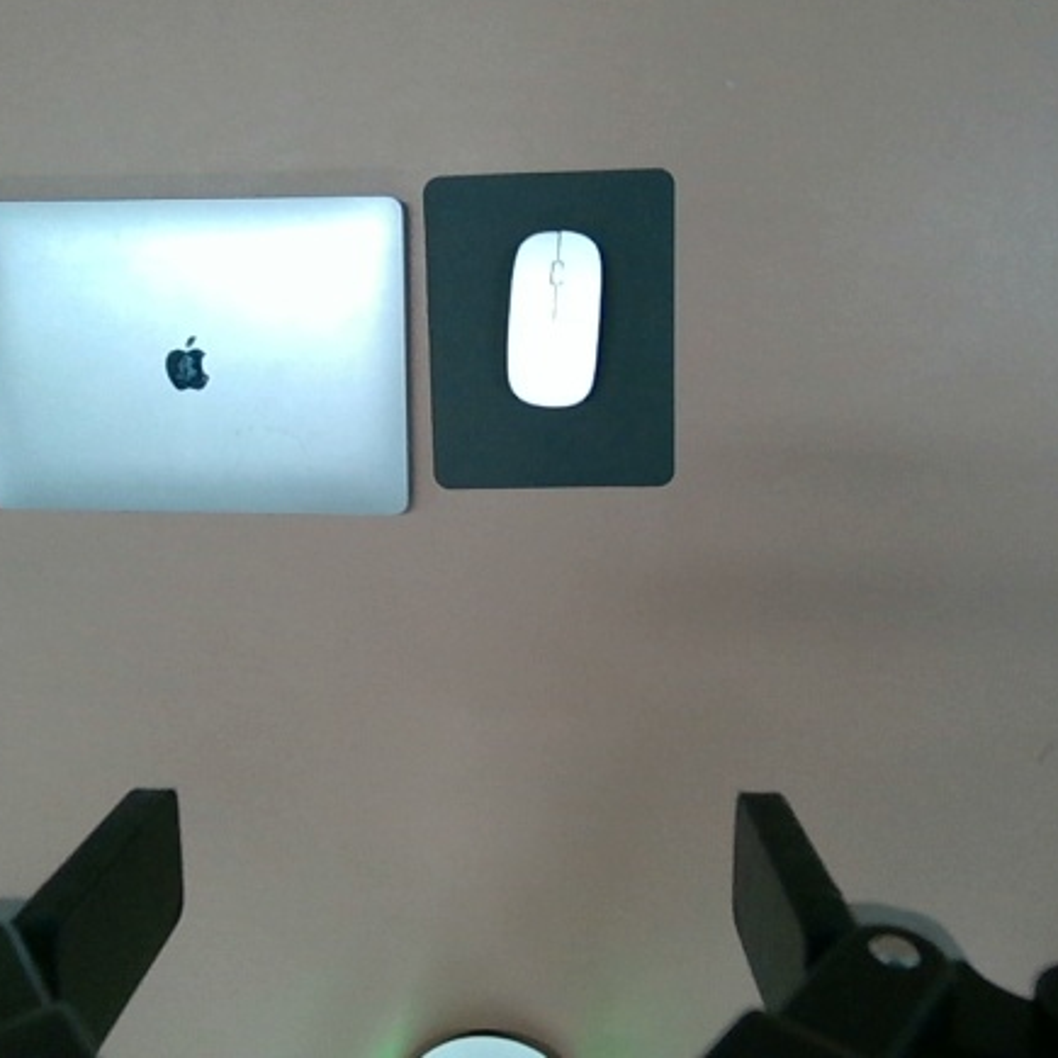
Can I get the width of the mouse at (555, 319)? 5.9 cm.
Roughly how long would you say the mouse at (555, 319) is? 11.4 cm.
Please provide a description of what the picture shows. A closed silver laptop lies beside a white computer mouse on a dark rectangular pad, on a plain brownish surface, with dark gripper fingers visible at the lower edge.
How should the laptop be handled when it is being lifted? Gently, with firm, even support.
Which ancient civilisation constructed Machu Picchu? The Inca civilisation.
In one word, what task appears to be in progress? Manipulation
